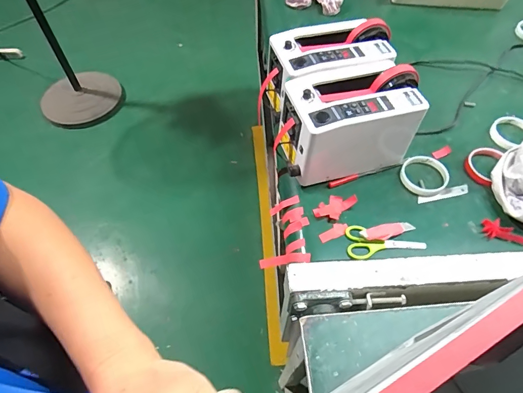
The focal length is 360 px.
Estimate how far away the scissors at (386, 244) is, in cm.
59.5
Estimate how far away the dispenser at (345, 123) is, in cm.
64.7
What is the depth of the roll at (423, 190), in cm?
68.0
